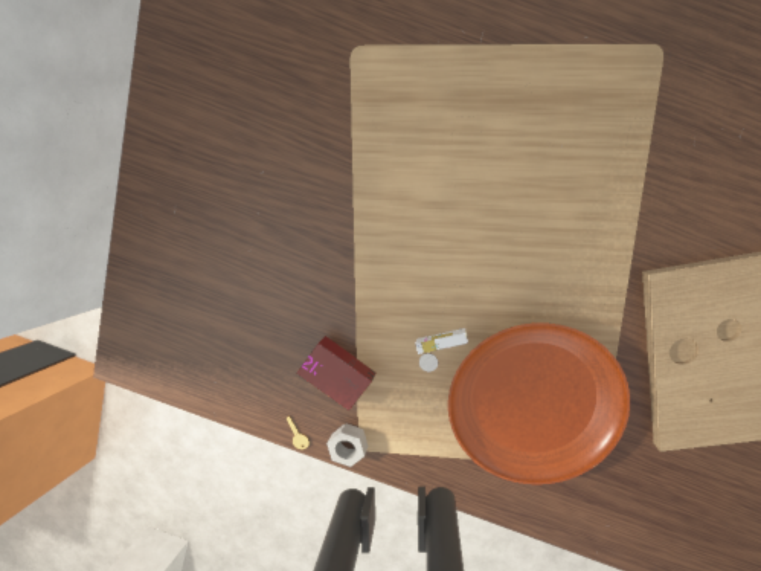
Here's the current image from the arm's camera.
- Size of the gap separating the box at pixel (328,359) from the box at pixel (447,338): 0.057 meters
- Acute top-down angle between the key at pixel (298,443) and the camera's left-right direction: 76 degrees
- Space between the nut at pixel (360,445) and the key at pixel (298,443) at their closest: 0.030 meters
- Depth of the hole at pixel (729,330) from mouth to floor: 0.007 meters
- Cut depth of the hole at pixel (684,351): 0.006 meters
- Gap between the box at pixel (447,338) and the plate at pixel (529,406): 0.008 meters
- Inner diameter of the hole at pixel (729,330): 0.023 meters
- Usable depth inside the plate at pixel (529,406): 0.019 meters
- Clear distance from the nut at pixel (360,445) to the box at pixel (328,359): 0.032 meters
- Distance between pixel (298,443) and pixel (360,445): 0.083 meters
